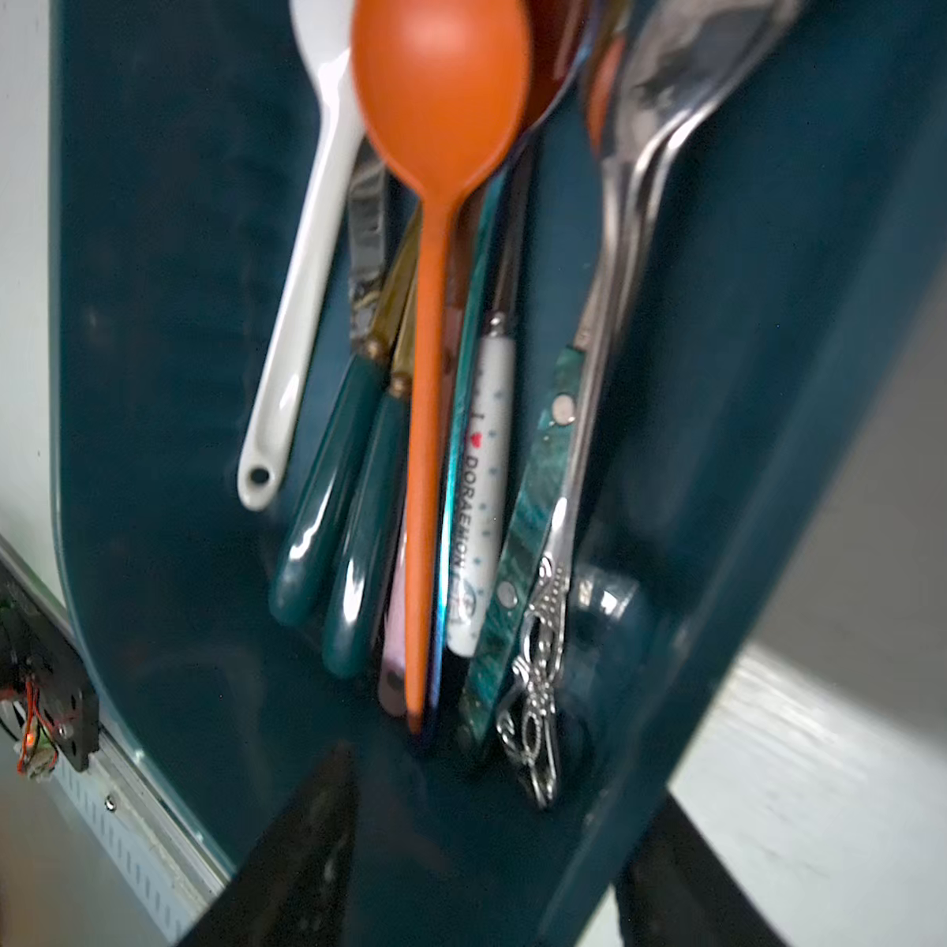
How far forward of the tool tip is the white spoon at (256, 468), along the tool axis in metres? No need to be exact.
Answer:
0.10
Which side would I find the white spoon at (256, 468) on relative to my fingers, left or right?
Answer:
left
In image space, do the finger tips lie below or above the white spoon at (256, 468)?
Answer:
below
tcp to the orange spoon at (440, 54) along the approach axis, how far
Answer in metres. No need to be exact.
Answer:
0.07
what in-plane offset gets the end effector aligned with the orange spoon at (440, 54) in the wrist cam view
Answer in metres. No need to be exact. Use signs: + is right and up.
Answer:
(-0.01, +0.11)
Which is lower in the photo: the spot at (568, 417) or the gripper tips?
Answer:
the gripper tips
